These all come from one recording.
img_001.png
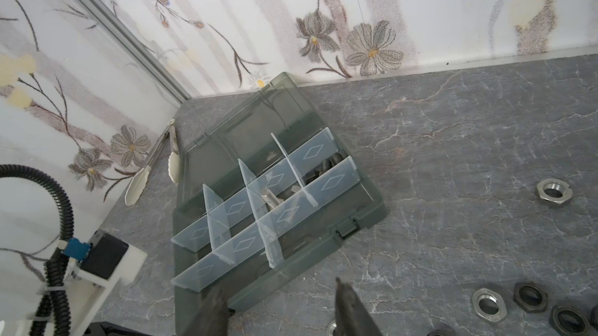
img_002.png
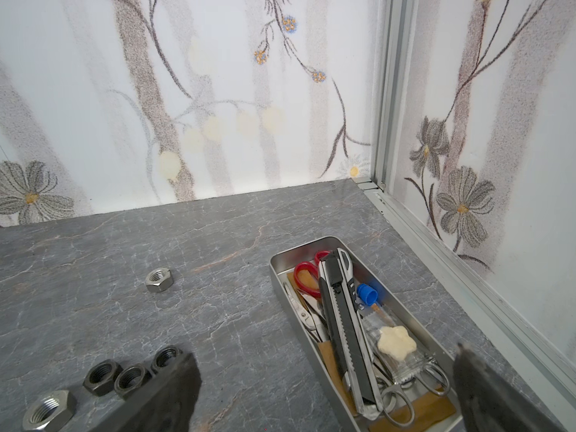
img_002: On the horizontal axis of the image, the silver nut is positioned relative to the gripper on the left.
